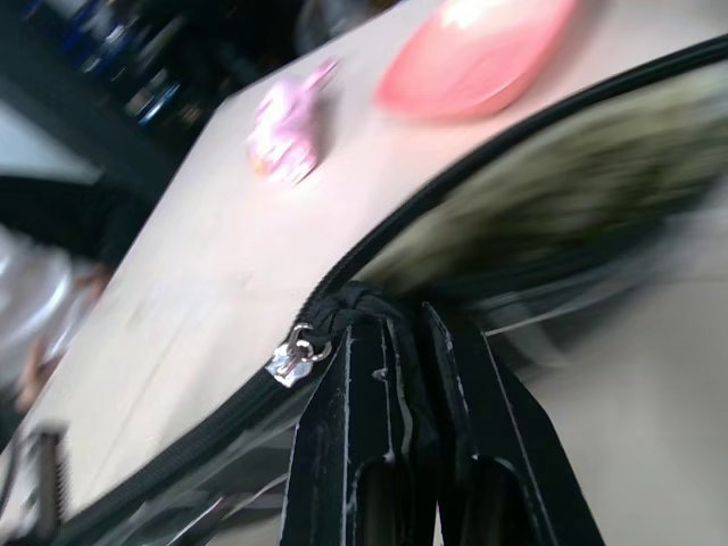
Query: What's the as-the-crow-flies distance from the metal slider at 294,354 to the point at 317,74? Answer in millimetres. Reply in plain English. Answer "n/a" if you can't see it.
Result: The distance separating the metal slider at 294,354 and the point at 317,74 is roughly 428 mm.
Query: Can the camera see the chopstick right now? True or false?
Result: False.
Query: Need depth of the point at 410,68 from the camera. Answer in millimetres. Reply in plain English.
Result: In this image, the depth of the point at 410,68 is roughly 381 mm.
